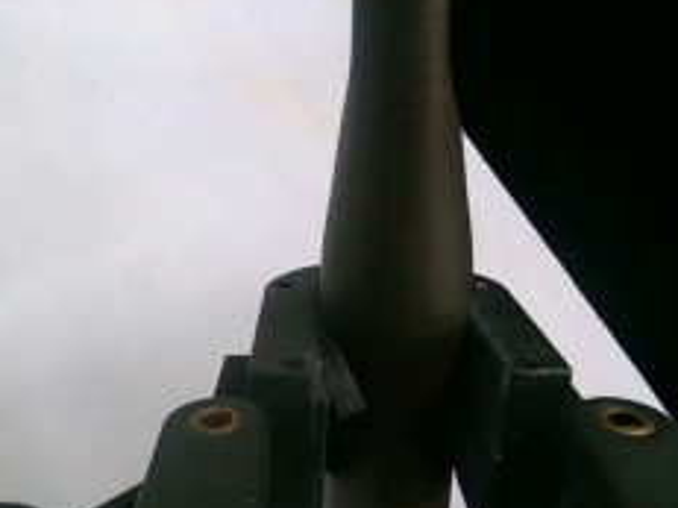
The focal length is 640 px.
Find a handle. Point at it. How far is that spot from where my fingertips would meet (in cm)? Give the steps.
Where the fingertips would meet: at (371, 325), depth ≈ 11.2 cm
Handle: at (394, 256), depth ≈ 8.3 cm
Forward = object depth - fingertip depth = 8.3 - 11.2 = -2.9 cm
Right of the fingertips ≈ 0.1 cm
Down from the fingertips ≈ -0.9 cm
Straight-line distance = √(forward² + right² + down²) = √((-2.9)² + 0.1² + (-0.9)²) = 3.0 cm
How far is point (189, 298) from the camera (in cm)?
23.9
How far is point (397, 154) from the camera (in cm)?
8.0
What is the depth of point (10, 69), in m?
0.234
